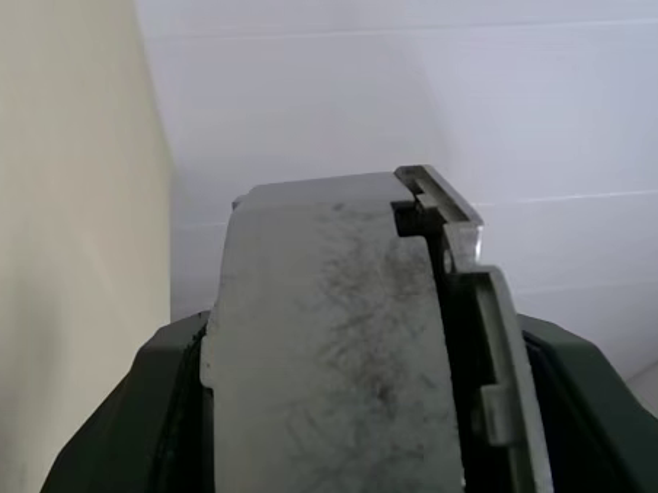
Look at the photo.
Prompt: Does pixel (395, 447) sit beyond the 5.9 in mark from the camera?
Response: no

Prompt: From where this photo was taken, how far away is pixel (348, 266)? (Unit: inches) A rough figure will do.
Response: 3 in

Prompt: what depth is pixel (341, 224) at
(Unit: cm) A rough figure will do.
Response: 8 cm

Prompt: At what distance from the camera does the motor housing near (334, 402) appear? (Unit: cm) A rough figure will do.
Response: 7 cm

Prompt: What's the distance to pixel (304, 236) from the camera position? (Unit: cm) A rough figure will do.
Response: 8 cm

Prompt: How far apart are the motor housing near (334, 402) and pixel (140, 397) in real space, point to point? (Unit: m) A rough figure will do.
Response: 0.02 m

